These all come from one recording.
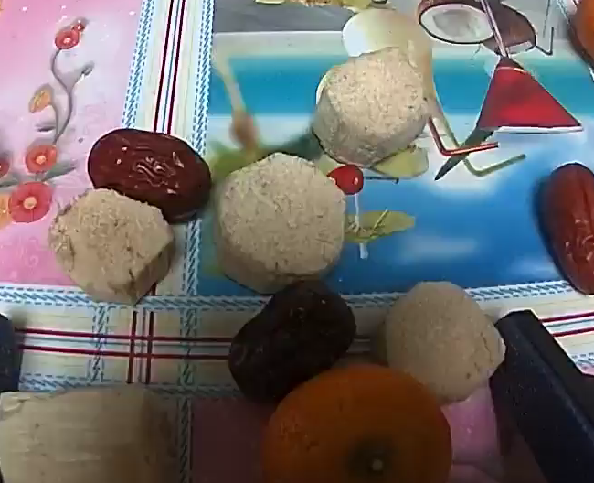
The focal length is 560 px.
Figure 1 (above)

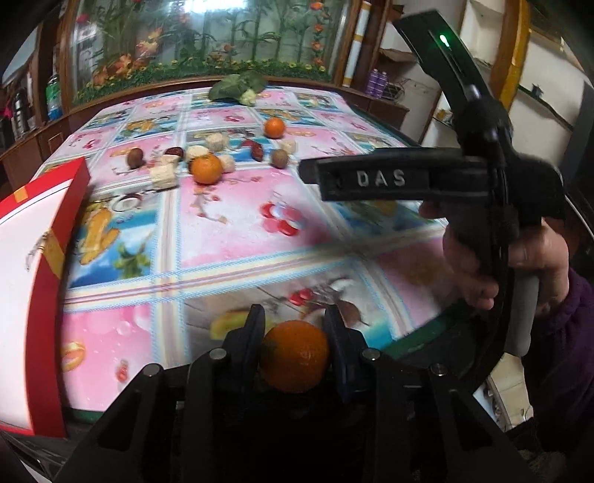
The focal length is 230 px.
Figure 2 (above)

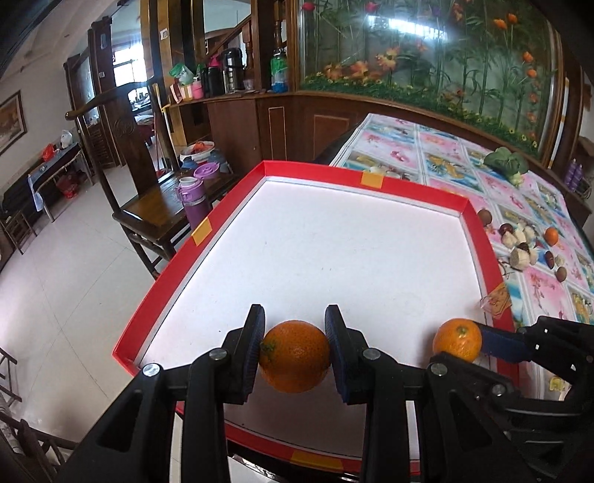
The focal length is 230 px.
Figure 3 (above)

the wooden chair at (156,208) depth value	0.73 m
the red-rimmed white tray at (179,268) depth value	0.16 m
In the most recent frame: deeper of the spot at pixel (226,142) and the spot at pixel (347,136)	the spot at pixel (226,142)
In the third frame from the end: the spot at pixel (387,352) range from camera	0.11 m
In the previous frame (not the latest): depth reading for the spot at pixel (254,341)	0.09 m
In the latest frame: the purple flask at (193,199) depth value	0.46 m
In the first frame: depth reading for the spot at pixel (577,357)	0.12 m
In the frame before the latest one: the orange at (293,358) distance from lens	0.09 m
